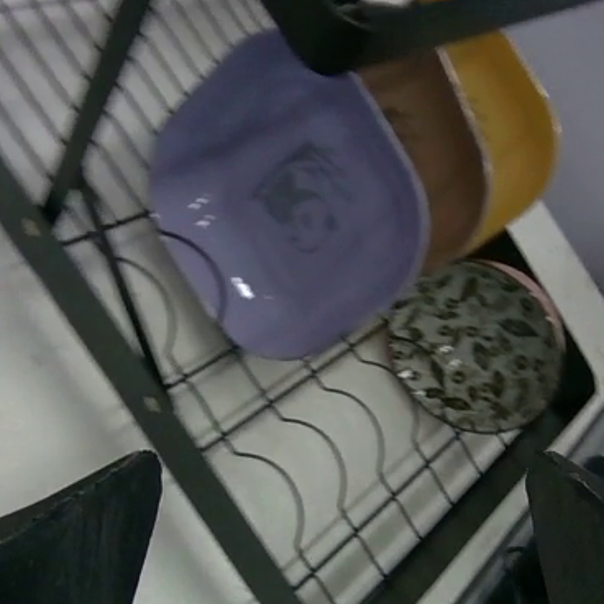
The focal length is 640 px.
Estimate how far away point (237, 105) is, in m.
0.324
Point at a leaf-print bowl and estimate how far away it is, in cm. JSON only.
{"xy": [473, 340], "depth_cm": 44.6}
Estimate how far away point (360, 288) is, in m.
0.330
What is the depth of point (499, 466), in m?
0.435
